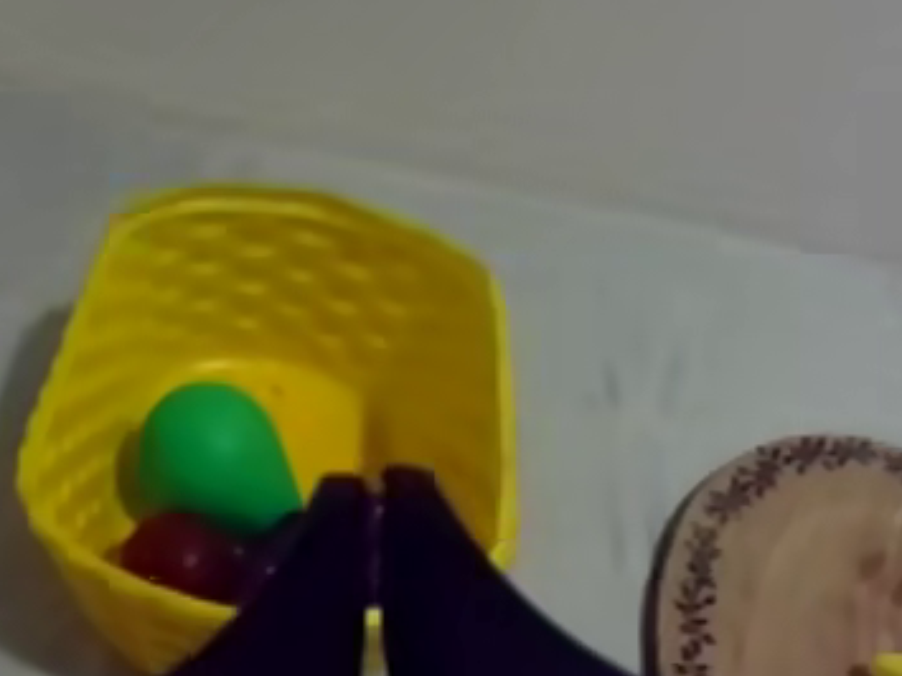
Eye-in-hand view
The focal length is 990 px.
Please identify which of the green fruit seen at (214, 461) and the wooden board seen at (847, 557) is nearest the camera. The green fruit.
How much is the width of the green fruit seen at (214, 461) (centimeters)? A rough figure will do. 6cm.
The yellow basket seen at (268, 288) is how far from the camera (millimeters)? 497mm.
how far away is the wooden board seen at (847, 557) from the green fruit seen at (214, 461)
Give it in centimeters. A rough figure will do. 35cm.
